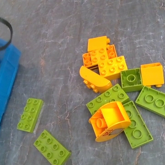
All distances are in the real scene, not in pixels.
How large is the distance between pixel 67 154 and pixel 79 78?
0.456 feet

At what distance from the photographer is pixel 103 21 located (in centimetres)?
39.7

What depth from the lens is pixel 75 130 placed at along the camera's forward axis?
302mm

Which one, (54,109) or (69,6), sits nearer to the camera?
(54,109)

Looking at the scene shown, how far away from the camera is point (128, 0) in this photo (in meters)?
0.400

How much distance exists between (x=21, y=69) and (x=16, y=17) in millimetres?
210

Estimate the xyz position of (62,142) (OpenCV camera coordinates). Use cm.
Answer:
(-3.3, 10.0, 30.0)

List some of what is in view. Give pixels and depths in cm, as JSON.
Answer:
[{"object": "curved orange brick", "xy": [108, 120], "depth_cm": 23.8}]

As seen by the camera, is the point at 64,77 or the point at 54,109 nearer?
the point at 54,109

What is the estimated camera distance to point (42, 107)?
0.348 metres

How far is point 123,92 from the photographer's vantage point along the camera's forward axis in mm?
281

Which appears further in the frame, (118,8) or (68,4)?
(68,4)

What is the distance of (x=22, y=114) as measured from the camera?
339 mm

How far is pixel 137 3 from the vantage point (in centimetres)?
38.4

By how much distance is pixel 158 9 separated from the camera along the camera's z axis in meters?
0.357

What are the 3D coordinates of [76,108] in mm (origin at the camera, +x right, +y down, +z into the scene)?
(-10, 46, 320)

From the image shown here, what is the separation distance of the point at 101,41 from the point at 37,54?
0.163 metres

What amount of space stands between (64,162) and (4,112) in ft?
0.587
